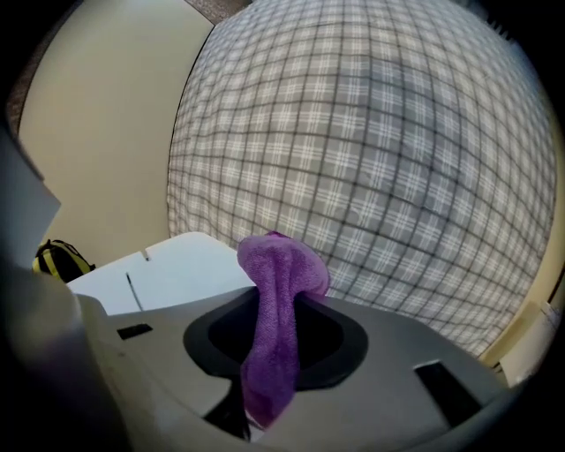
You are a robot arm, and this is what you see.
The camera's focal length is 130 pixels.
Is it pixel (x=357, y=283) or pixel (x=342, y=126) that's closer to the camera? Pixel (x=342, y=126) is closest.
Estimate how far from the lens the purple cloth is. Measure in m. Estimated at 0.084 m.
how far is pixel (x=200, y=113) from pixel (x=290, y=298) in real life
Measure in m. Estimated: 0.727 m.
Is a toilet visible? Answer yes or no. no
